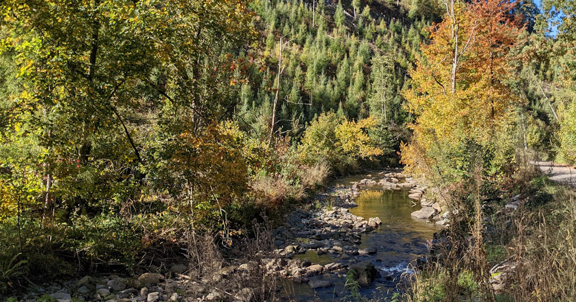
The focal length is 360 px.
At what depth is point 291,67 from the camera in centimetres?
4094

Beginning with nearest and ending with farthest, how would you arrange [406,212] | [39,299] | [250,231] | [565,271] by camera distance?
[565,271], [39,299], [250,231], [406,212]

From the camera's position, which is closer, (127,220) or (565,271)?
(565,271)

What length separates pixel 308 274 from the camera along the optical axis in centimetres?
764

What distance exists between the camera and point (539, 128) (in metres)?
39.7

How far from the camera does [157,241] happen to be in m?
7.72

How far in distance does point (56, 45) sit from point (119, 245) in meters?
3.68

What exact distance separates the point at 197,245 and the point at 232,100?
3035 mm

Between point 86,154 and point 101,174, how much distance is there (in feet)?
1.98

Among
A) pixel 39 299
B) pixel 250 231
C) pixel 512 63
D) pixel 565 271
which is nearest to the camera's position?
pixel 565 271

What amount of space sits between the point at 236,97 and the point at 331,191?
11.5 meters

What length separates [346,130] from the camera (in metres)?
27.9

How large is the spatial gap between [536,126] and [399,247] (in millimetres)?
38099

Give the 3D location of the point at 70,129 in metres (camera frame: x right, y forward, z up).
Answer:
(-3.61, 6.08, 0.35)

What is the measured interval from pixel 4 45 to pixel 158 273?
4.84 m

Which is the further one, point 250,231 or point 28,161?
point 250,231

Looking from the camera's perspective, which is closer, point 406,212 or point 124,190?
point 124,190

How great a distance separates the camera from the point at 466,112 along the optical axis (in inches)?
498

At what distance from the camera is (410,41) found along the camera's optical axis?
5983 centimetres

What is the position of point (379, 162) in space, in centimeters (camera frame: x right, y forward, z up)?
(818, 3189, -104)

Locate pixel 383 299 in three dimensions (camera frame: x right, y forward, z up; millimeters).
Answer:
(1691, 6355, -2602)

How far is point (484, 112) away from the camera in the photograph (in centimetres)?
1327

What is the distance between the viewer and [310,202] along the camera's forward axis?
15.3m
